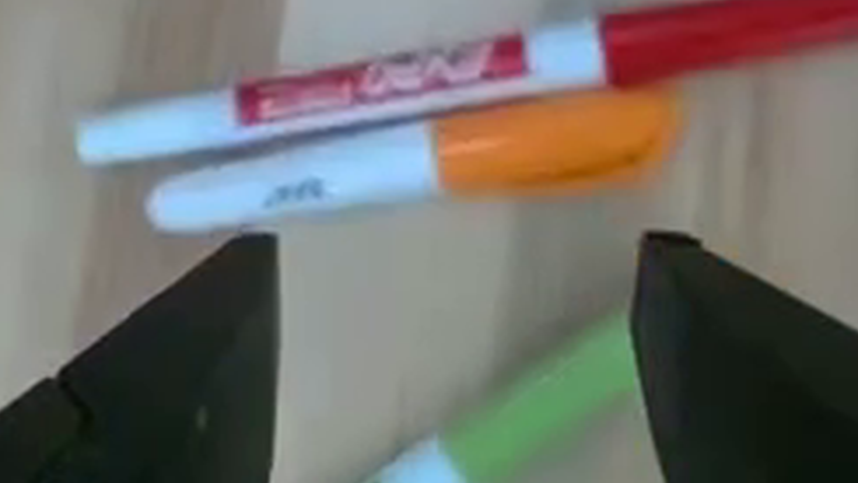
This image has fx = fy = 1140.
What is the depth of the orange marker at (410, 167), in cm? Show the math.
True span ≈ 8.7 cm
Endpoints: (148, 205), (678, 129)
Span in pixels = sqrt((678 - 148)^2 + (205 - 129)^2) = 535 px
Depth = focal length * true span / span in pixels = 1140 * 8.7 / 535 = 18.5 cm
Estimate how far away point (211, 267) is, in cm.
9.7
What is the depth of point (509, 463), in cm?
18.0
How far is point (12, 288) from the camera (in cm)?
20.7
